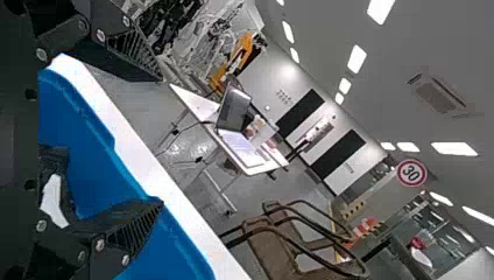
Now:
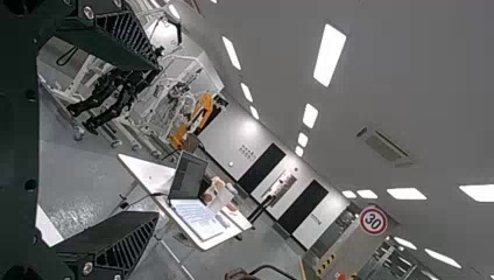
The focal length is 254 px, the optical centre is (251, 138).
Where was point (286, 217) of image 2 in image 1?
[319, 163]
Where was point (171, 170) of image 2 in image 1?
[216, 105]
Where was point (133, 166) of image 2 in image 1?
[183, 95]
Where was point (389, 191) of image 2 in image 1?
[434, 145]
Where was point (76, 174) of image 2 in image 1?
[128, 106]
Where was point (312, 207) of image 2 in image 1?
[347, 156]
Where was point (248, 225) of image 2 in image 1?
[286, 163]
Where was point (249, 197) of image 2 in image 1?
[284, 142]
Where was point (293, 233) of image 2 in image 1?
[324, 179]
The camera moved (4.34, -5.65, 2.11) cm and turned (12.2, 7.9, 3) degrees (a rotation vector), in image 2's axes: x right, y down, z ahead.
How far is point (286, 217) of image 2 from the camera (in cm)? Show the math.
Match in image 1: (319, 163)
Lens distortion: small
Without the rotation = (319, 163) rotated by (-12.2, -7.9, -3) degrees = (287, 215)
Disparity in y = 215 - 217 = -2 px, too small to triangulate
Depth by eye ≈ 884.3 cm
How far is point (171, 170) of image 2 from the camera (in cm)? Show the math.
Match in image 1: (216, 105)
Lens distortion: small
Without the rotation = (216, 105) rotated by (-12.2, -7.9, -3) degrees = (179, 162)
Disparity in x = 179 - 171 = 8 px, too small to triangulate
Depth by eye ≈ 163.4 cm
